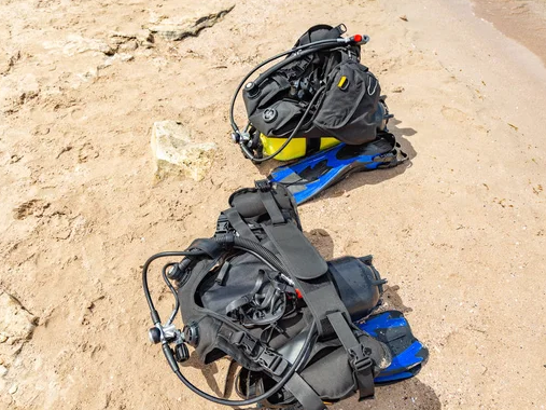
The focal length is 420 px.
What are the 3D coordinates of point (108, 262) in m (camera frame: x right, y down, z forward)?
(-1.09, 0.38, 2.80)

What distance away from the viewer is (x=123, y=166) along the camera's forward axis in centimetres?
343

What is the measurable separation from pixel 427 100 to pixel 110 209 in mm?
3137

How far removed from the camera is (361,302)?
2.27 m

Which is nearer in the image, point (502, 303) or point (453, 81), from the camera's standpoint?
point (502, 303)

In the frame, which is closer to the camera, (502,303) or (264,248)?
(264,248)

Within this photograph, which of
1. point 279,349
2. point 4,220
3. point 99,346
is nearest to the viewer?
point 279,349

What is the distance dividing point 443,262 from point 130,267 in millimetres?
2095

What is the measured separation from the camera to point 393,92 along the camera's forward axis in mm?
4320

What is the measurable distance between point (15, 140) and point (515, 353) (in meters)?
4.03

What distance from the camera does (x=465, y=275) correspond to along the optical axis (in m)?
2.80

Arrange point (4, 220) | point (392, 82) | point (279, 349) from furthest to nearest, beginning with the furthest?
point (392, 82), point (4, 220), point (279, 349)

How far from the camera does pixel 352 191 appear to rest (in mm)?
3356

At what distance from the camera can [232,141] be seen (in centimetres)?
371

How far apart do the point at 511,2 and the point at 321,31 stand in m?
4.48

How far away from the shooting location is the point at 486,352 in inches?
95.8

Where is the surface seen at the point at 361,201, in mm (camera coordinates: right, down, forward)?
(686, -30, 3276)

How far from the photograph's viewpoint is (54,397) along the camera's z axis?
2199 millimetres

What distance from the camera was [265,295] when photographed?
81.8 inches

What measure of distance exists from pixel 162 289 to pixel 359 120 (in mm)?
1850

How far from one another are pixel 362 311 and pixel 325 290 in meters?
0.41

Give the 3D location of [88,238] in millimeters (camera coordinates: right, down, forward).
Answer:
(-1280, 235, 2925)

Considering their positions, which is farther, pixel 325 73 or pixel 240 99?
pixel 240 99
